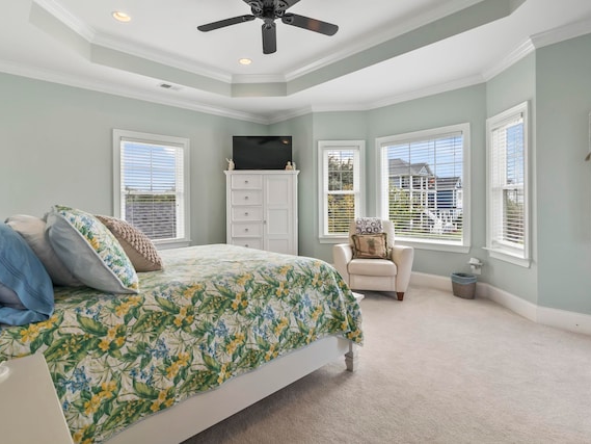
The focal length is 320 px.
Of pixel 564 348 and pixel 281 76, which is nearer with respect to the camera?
pixel 564 348

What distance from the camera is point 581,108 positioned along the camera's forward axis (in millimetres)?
2809

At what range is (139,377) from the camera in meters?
1.29

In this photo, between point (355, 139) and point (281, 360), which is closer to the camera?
point (281, 360)

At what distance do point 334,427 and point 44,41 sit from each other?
3843 millimetres

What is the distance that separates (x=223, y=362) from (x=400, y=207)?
3.82 meters

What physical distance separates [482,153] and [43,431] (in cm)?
449

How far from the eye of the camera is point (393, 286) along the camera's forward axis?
149 inches

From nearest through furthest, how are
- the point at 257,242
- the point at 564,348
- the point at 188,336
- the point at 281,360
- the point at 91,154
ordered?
the point at 188,336, the point at 281,360, the point at 564,348, the point at 91,154, the point at 257,242

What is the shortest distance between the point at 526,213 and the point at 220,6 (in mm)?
3515

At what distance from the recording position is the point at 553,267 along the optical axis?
2.99 metres

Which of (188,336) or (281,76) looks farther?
(281,76)

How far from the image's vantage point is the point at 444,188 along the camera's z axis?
14.2 feet

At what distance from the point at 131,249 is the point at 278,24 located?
2.61 m

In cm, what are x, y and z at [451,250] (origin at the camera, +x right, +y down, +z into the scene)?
(205, 37, 418)

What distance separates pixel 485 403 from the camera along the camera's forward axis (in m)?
1.85

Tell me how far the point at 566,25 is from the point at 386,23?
1529mm

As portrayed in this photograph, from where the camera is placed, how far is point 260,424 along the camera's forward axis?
1.70m

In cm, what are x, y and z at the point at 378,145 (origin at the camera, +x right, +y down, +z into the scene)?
(126, -117, 483)

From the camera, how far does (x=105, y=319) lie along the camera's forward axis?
1.24 m

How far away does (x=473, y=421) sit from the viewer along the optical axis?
5.59 feet

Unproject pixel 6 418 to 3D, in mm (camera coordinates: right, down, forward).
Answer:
(-572, 389, 629)

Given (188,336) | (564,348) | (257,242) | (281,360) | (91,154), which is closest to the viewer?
(188,336)
